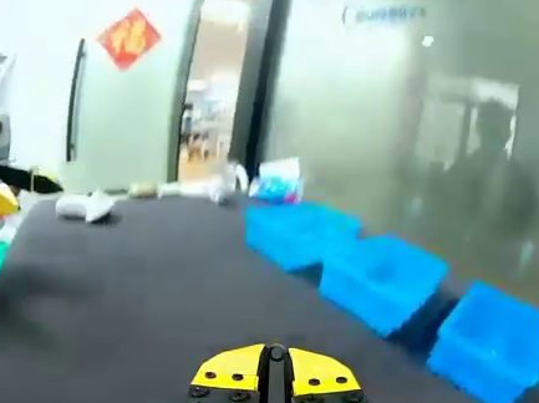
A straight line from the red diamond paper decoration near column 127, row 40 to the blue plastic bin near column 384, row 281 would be 1804 mm long.
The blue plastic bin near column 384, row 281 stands 52 mm high.
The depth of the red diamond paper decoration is 1130 mm.
